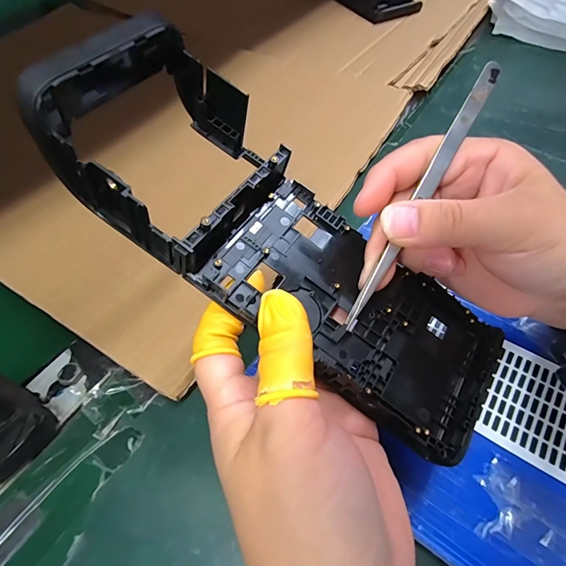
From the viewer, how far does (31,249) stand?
0.959 ft

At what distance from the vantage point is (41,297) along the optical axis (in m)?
0.271

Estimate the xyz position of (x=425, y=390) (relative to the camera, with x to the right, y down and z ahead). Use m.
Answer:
(0.067, 0.050, 0.168)

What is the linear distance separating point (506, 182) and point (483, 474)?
0.151 metres

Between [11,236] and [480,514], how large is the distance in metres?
0.371

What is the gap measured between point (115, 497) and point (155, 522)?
29 mm

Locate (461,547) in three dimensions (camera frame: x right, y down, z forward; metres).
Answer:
(0.087, 0.129, 0.174)

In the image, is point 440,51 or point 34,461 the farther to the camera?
point 440,51

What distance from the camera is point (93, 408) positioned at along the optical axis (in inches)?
9.38

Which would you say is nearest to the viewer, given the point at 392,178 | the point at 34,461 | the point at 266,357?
the point at 266,357

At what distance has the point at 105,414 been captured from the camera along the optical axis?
23.6cm

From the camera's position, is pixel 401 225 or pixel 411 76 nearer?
pixel 401 225

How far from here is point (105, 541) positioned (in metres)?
0.200

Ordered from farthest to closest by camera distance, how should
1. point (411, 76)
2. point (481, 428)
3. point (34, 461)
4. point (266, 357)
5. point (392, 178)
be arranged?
point (411, 76), point (34, 461), point (481, 428), point (392, 178), point (266, 357)

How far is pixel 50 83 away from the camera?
130 mm

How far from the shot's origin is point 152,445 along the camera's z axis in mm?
224

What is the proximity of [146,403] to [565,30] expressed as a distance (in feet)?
2.073

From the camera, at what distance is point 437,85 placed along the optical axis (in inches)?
16.72

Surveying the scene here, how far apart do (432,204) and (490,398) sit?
134 mm

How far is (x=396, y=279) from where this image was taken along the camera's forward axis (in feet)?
0.603

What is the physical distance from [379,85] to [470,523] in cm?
40.4

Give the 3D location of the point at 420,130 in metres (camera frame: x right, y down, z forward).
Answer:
(0.147, -0.161, 0.381)

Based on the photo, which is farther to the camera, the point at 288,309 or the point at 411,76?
the point at 411,76
